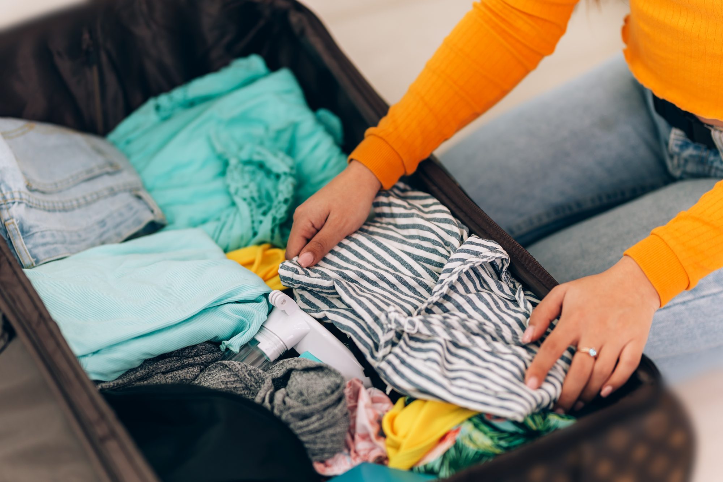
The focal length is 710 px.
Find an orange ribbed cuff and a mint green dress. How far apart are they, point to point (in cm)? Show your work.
Orange ribbed cuff: pixel (660, 267), depth ≈ 71.2 cm
Mint green dress: pixel (233, 153), depth ≈ 102.2 cm
Difference in the image plane ≈ 50.5 cm
Depth difference = 102.2 − 71.2 = 31.0 cm
Distance = √(difference in the image plane² + depth difference²) = √(50.5² + 31.0²) = 59.3 cm
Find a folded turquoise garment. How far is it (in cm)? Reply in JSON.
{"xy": [149, 299], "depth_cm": 77.5}
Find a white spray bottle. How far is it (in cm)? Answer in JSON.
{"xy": [298, 338], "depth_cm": 75.9}
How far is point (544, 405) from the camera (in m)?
0.668
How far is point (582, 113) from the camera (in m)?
1.086
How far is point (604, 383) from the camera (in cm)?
68.6
